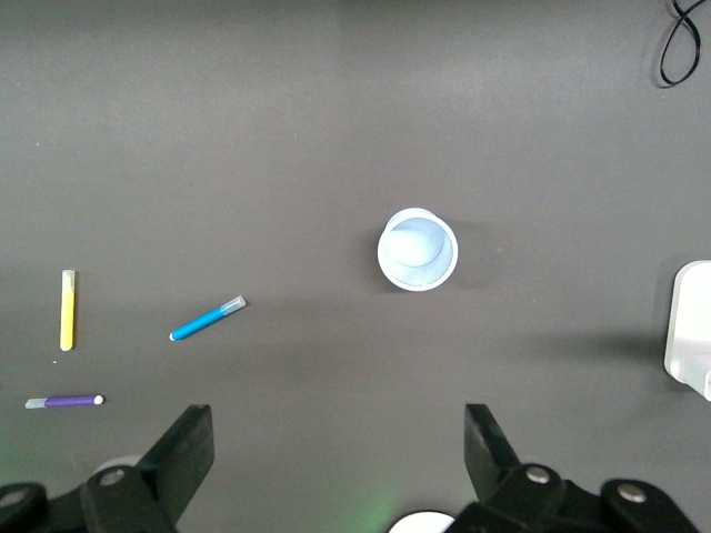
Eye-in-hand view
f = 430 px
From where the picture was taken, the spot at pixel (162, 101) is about 57 centimeters away.
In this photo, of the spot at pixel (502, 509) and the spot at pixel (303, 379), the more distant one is the spot at pixel (303, 379).
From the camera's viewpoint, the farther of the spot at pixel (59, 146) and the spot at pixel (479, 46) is the spot at pixel (59, 146).
